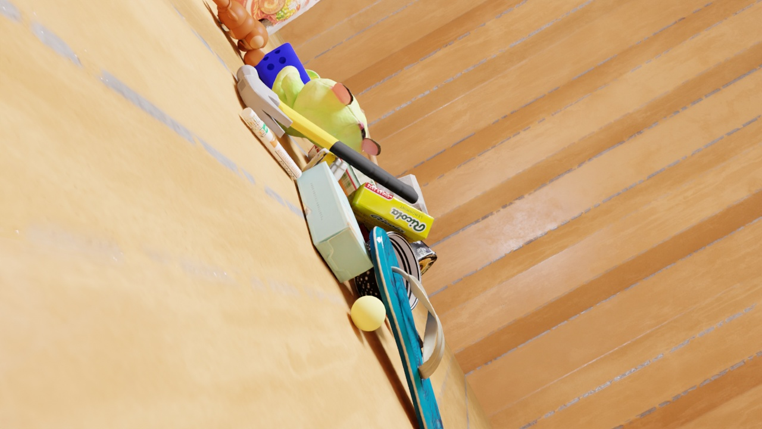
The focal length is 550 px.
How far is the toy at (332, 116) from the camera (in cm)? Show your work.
Edge pixels: (276, 76), (380, 146)
Physical span ≈ 20.2 cm
Span in the image = √((380 - 276)² + (146 - 76)²) = 125 px
Depth = focal length · physical span / span in the image = 550 · 20.2 / 125 = 88.9 cm
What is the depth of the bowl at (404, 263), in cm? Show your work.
Edge pixels: (397, 233), (379, 298)
Physical span ≈ 9.9 cm
Span in the image = √((397 - 379)² + (298 - 233)²) = 67 px
Depth = focal length · physical span / span in the image = 550 · 9.9 / 67 = 81.3 cm
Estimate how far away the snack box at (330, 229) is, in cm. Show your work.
Edge pixels: (308, 169), (354, 277)
Physical span ≈ 15.6 cm
Span in the image = √((354 - 308)² + (277 - 169)²) = 117 px
Depth = focal length · physical span / span in the image = 550 · 15.6 / 117 = 73.3 cm
